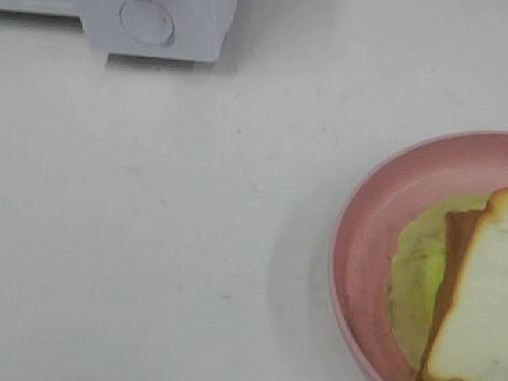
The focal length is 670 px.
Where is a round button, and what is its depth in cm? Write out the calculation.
Pixel: (145, 19)
Opposite edges: (120, 17), (174, 26)
Size in the image = √((174 − 120)² + (26 − 17)²) = 55 px
Actual size ≈ 3.5 cm
Depth = focal length × actual size ÷ size in the image = 670 × 3.5 ÷ 55 = 42.6 cm
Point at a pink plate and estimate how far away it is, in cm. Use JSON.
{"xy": [480, 162], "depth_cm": 43.0}
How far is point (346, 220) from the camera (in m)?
0.392
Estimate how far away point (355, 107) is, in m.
0.477
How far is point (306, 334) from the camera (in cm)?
38.3
